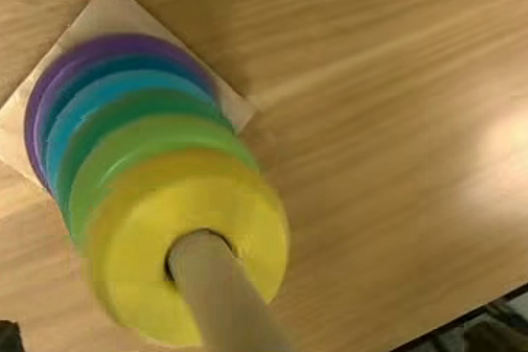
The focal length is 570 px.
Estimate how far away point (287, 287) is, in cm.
31.5
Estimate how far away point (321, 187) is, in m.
0.30
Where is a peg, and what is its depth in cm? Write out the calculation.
Pixel: (240, 341)
Opposite edges: (203, 347), (274, 316)
Size in the image = √((274 − 203)² + (347 − 316)²) = 77 px
Physical size ≈ 1.4 cm
Distance = focal length × physical size ÷ size in the image = 570 × 1.4 ÷ 77 = 10.4 cm
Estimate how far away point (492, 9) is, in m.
0.30
